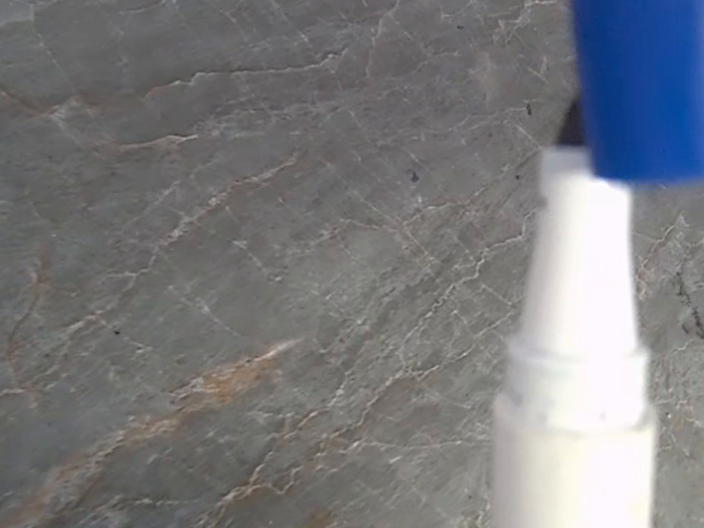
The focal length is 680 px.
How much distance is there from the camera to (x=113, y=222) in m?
0.245

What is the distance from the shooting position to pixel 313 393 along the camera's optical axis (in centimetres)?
22.5

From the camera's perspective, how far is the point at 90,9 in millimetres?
283

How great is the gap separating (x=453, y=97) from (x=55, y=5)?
0.462 ft

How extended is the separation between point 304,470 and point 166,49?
6.00 inches

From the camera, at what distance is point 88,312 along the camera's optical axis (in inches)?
9.06

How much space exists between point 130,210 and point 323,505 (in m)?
0.108

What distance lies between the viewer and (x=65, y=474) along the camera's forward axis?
0.208 meters

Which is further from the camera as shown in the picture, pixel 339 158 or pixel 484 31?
pixel 484 31

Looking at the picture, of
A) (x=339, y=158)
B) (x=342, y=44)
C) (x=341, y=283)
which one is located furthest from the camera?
(x=342, y=44)

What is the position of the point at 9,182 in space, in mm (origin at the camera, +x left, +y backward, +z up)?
(99, -247, 21)

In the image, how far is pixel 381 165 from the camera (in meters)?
0.270

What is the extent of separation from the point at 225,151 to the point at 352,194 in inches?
1.75

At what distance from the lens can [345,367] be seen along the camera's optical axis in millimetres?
230

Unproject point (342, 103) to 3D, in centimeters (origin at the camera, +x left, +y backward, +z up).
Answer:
(0.0, -28.0, 5.7)

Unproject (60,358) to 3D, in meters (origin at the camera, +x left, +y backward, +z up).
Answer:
(0.079, -0.223, -0.027)

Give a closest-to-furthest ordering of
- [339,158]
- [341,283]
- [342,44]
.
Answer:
1. [341,283]
2. [339,158]
3. [342,44]

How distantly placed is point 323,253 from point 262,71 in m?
0.074

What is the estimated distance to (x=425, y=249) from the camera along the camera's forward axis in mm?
254

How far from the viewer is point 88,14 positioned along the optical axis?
0.925 feet

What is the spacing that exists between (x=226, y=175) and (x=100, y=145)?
0.126 ft

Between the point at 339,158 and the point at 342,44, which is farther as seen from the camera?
the point at 342,44
